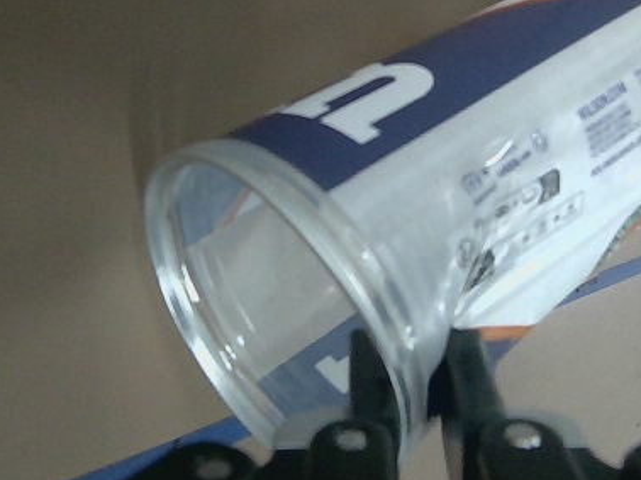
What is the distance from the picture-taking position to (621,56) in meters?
0.169

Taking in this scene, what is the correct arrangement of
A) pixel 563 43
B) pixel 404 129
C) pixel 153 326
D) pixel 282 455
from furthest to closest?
pixel 153 326 → pixel 563 43 → pixel 404 129 → pixel 282 455

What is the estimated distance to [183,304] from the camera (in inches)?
6.79

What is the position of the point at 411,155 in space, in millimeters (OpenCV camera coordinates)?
(16, -15, 137)

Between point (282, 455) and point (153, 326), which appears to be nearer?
point (282, 455)

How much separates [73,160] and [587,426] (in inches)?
12.14

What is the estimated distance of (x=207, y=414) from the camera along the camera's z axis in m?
0.231

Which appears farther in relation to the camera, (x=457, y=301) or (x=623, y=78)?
(x=623, y=78)

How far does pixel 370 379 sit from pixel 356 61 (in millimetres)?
108

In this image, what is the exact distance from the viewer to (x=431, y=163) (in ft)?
0.452

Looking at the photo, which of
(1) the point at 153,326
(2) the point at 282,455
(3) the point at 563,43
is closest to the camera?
(2) the point at 282,455

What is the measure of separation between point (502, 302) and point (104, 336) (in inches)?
3.93

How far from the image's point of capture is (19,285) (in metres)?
0.181

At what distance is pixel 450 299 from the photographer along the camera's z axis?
0.141 m

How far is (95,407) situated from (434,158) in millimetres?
117

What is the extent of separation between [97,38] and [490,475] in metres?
0.120

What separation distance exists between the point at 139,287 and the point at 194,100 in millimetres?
48

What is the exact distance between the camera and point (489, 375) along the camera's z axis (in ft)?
0.445

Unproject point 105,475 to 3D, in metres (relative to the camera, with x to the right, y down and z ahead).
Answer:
(-0.056, 0.062, 0.217)

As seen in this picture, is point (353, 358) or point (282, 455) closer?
point (282, 455)

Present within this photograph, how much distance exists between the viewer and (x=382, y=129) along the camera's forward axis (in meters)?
0.138

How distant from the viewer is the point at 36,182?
174mm

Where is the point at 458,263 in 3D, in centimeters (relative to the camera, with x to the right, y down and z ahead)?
(2.4, 0.4, 14.0)
